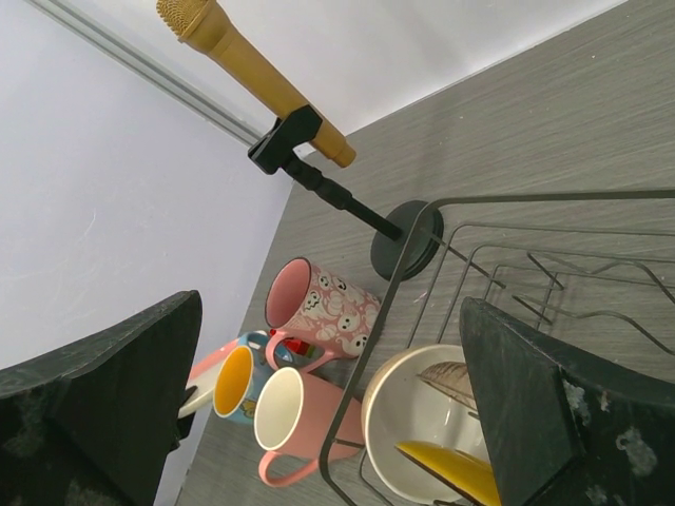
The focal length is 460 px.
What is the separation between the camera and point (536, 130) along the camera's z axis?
1.641 ft

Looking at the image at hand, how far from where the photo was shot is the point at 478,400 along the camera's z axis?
130mm

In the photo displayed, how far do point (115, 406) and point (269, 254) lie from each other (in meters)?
0.80

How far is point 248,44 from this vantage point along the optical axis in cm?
42.3

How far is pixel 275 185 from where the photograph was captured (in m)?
1.01

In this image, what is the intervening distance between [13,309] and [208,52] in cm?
54.5

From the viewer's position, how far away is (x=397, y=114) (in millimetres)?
749

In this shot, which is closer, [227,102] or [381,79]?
[381,79]

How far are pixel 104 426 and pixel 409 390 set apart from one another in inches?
11.19

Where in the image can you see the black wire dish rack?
[560, 199]

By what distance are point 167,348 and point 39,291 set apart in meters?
0.73

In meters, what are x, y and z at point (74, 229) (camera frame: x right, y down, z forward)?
(-0.441, -0.040, 0.758)

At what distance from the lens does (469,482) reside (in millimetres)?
214

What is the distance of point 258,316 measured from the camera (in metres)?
0.81

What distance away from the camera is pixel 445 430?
0.37 m

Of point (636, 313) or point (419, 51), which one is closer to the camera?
point (636, 313)

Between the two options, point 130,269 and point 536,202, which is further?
point 130,269

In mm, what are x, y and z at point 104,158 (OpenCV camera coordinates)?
(-411, -167, 801)
